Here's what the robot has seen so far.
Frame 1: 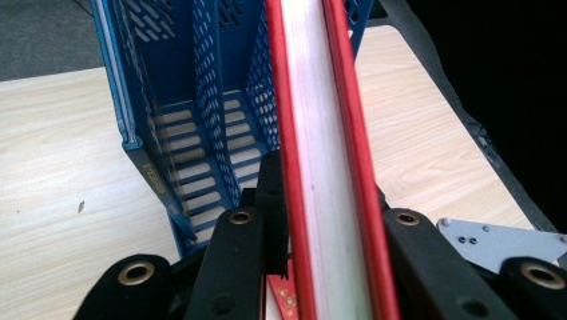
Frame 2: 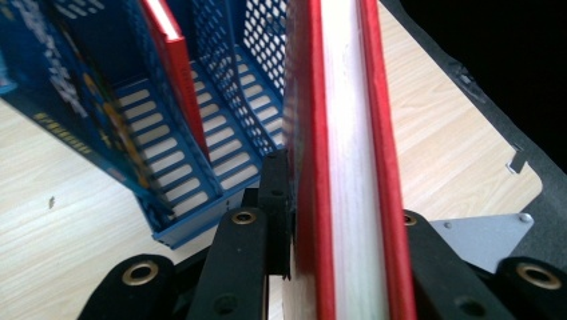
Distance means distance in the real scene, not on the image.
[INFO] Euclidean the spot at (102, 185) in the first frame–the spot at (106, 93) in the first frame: 5.9 inches.
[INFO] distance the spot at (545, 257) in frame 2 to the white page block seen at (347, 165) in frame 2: 61.6 inches.
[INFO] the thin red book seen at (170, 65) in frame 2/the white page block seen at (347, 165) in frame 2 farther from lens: The thin red book.
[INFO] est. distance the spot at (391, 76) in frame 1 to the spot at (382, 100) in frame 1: 2.8 inches.
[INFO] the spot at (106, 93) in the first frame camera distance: 17.5 inches.
